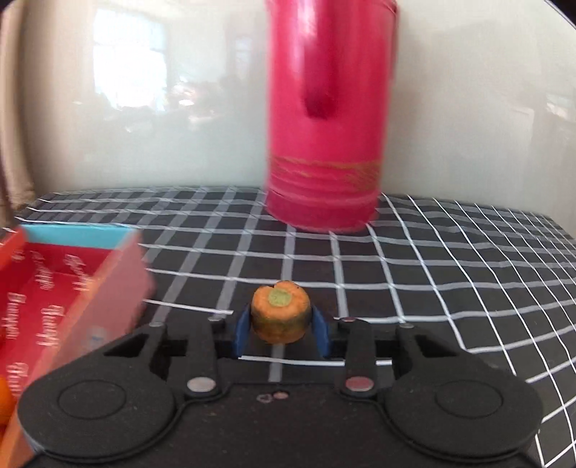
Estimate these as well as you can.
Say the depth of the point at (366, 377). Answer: 58mm.
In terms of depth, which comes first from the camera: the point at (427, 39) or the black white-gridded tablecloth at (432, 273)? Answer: The black white-gridded tablecloth at (432, 273).
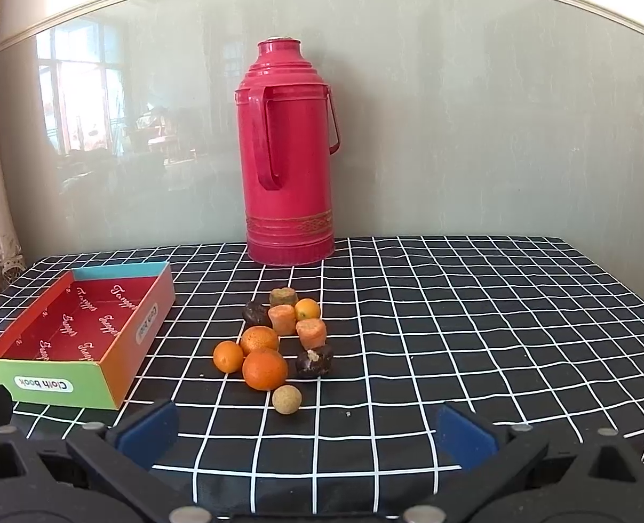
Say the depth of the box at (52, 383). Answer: 293mm.
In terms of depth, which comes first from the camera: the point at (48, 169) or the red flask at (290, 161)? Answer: The red flask at (290, 161).
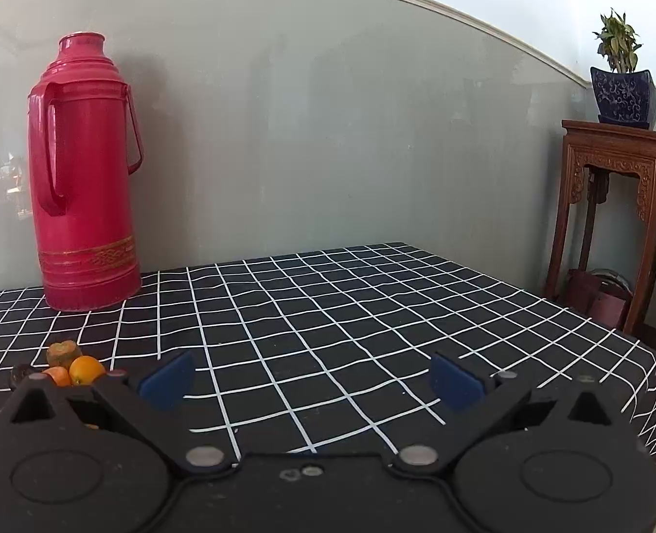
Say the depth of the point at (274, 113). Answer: 551mm.
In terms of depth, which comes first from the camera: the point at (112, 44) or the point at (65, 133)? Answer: The point at (65, 133).
